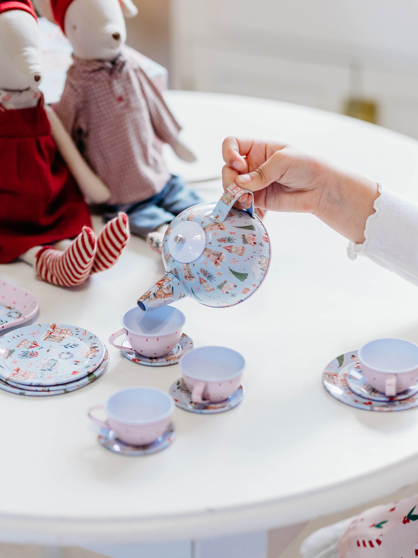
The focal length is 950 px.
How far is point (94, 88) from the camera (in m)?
1.192
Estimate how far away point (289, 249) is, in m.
1.151
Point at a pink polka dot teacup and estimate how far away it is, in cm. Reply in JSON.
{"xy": [137, 414], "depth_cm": 81.4}
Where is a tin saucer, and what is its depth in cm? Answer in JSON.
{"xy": [135, 450], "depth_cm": 78.5}
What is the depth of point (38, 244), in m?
1.118
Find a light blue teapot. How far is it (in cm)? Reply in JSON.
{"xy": [212, 255], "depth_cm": 88.3}
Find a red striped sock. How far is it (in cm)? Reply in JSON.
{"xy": [68, 261], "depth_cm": 102.0}
